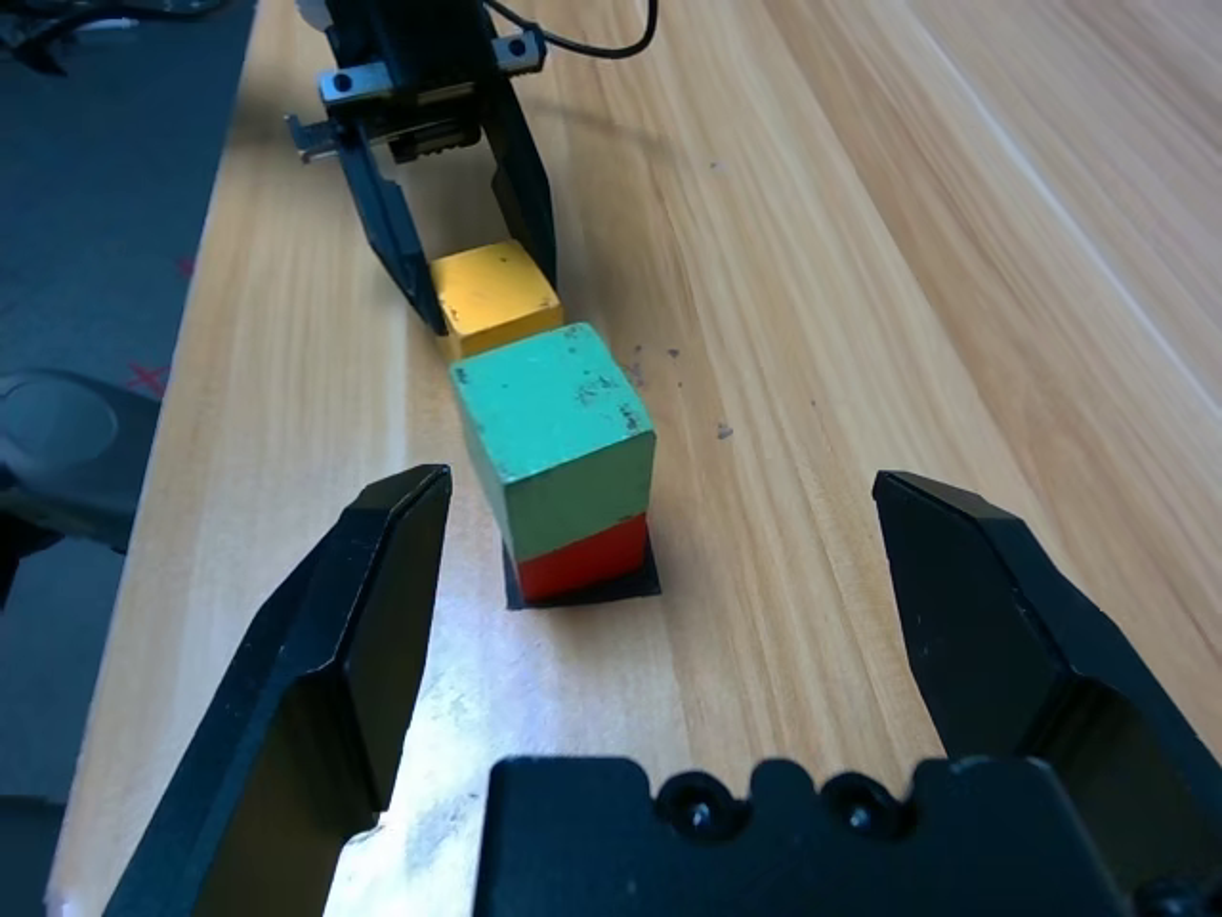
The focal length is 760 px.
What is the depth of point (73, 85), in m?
1.738
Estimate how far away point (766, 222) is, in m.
0.340
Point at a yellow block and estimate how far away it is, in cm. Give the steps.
Pixel: (499, 300)
Edge pixels: (444, 310), (546, 279)
Span in pixels = √((546 − 444)² + (310 − 279)²) = 107 px
Real span ≈ 3.9 cm
Depth = focal length × real span / span in pixels = 760 × 3.9 / 107 = 27.7 cm
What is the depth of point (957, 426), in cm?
27.2
